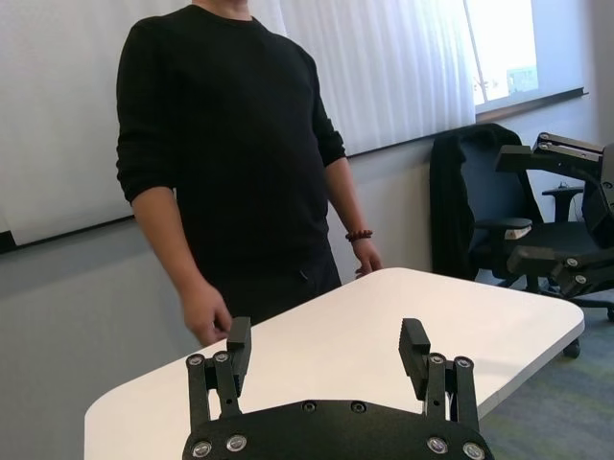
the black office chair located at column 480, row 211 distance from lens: 1.782 metres
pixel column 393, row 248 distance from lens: 1.807 metres
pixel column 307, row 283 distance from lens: 0.916 metres
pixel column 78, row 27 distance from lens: 1.026 metres
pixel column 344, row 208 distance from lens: 1.044 metres
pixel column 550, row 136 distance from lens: 0.251 metres
